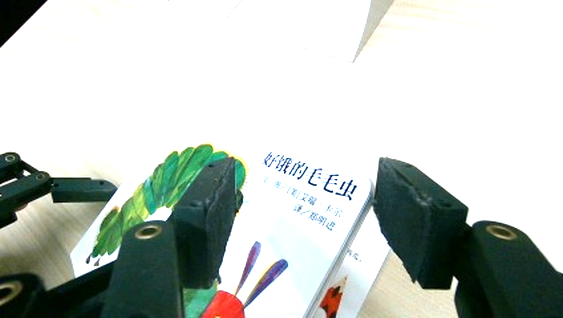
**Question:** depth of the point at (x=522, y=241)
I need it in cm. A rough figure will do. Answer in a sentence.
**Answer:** That's 6 cm.

